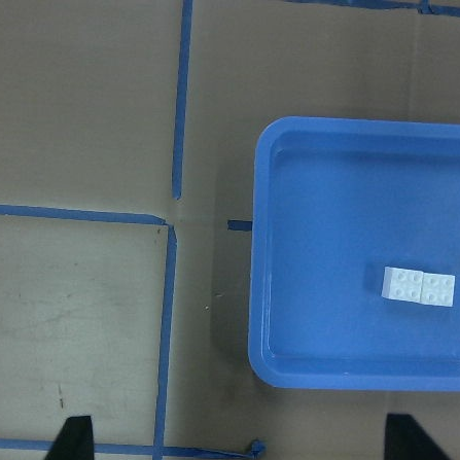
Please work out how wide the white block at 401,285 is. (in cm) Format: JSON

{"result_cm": 3.7}

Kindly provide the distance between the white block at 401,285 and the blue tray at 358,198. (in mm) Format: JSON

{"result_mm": 101}

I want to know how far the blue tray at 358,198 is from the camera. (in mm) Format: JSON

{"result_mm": 505}

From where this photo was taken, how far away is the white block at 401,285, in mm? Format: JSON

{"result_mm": 487}

